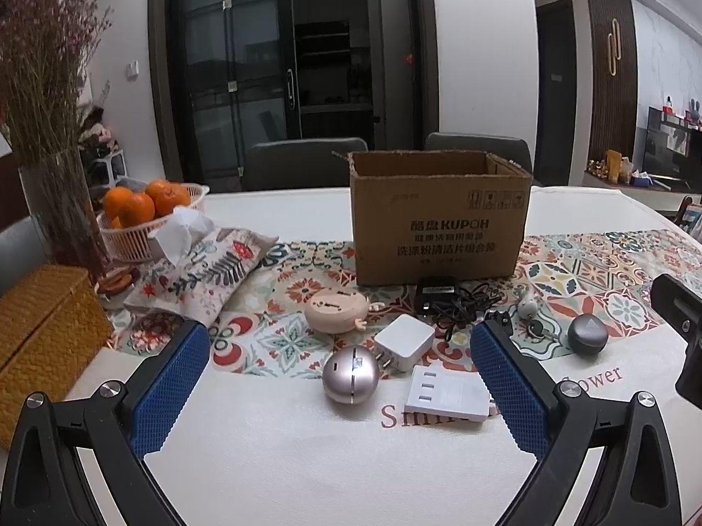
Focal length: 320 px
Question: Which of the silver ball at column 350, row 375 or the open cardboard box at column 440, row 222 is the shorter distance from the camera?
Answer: The silver ball

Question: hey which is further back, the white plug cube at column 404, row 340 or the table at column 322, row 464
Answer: The white plug cube

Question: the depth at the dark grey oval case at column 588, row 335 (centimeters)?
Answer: About 25.3cm

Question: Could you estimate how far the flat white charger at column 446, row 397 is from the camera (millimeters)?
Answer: About 234mm

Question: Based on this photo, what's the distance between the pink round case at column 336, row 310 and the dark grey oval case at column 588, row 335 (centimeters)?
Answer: About 28.6cm

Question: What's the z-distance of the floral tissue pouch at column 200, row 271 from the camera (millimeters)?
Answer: About 363mm

